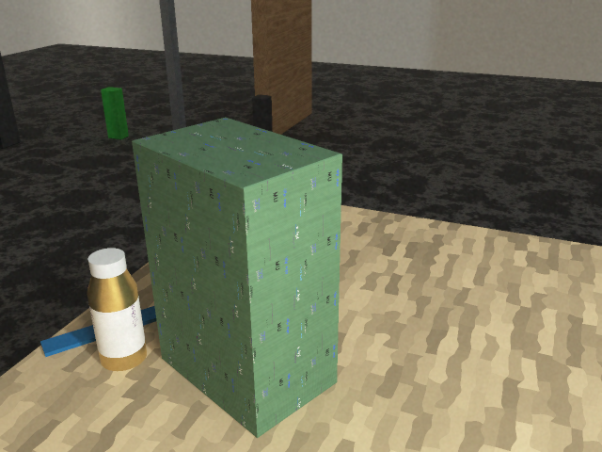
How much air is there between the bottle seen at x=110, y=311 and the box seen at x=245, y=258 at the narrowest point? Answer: 1.6 centimeters
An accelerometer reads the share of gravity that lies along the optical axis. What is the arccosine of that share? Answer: 64 degrees
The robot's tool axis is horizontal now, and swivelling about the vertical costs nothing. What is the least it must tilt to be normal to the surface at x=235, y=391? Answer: 0 degrees
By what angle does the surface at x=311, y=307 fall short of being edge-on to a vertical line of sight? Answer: 0 degrees
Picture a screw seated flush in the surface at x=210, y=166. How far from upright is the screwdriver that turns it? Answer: 0 degrees
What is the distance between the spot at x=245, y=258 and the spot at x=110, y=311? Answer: 17.8 centimeters
